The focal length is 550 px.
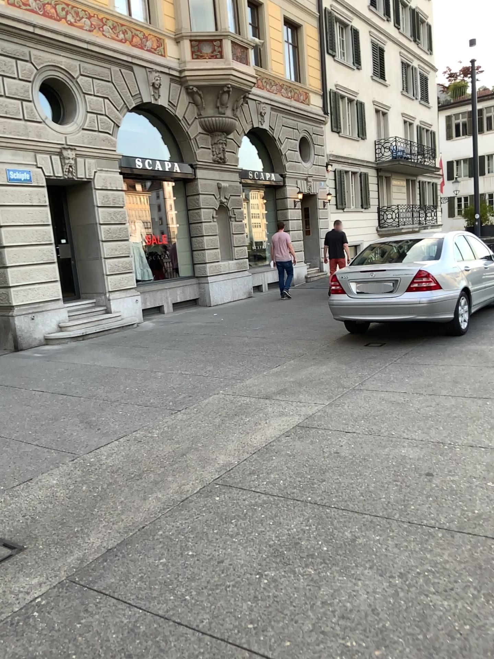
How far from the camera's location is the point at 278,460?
12.2ft

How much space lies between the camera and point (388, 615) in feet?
6.89

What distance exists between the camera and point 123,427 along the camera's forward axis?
15.3 feet

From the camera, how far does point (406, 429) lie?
4031 mm

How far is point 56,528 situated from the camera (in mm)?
3109

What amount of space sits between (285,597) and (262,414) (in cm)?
249

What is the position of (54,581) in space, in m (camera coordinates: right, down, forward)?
(-0.91, 1.20, 2.57)

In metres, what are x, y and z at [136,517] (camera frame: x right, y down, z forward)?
(-0.64, 1.08, 3.12)

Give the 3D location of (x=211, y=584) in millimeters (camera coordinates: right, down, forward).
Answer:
(-163, 1132, 2412)

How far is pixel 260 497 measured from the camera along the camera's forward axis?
10.6 feet

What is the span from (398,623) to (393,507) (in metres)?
0.91

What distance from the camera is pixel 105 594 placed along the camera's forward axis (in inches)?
95.2

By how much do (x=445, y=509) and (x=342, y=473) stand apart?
28.3 inches

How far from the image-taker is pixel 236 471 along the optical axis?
3627 mm

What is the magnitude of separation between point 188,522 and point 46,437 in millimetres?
2037

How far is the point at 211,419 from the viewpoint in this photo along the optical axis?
472 cm
